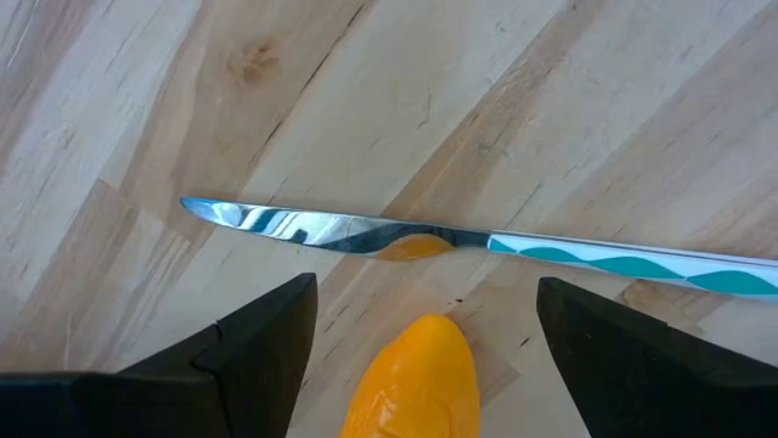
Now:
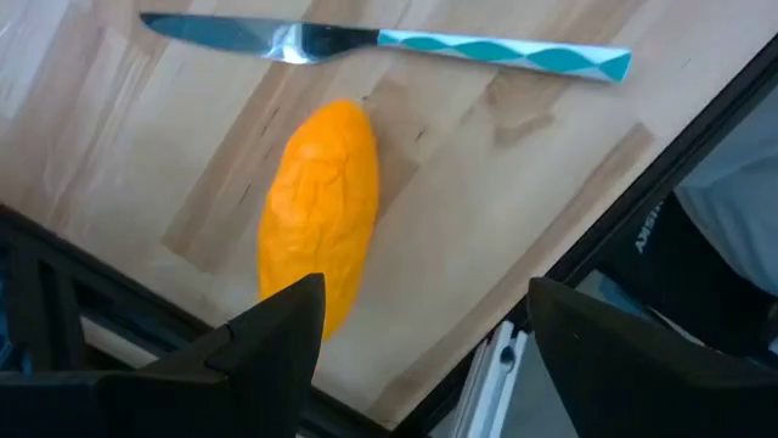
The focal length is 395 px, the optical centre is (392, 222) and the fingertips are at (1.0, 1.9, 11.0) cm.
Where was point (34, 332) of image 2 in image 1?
out of view
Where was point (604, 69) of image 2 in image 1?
out of view
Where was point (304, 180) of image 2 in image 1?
out of view
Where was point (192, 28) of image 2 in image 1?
[245, 215]
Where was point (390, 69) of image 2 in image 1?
[496, 271]
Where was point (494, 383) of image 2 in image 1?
out of view
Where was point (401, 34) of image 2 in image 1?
[520, 242]
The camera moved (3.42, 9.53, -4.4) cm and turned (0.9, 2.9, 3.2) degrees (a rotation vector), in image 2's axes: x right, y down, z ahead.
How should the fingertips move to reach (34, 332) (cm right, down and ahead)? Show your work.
Same point in image 1: out of view, so can't triangulate
Depth ≈ 16.9 cm
Right of the camera ≈ -15.5 cm
Down from the camera ≈ 4.8 cm
From the fingertips = (right, down, depth) - fingertips = (-15.5, 4.8, 16.9) - (1.0, 1.9, 11.0) = (-16.5, 2.9, 5.9) cm
Would the fingertips close on that exact spot? no
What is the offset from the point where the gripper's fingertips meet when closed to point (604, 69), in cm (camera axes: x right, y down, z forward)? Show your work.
Same point in image 1: out of view, so can't triangulate
Depth ≈ 18.8 cm
Right of the camera ≈ 10.2 cm
Down from the camera ≈ -7.4 cm
From the fingertips = (right, down, depth) - fingertips = (10.2, -7.4, 18.8) - (1.0, 1.9, 11.0) = (9.2, -9.3, 7.8) cm
Would the fingertips close on that exact spot? no
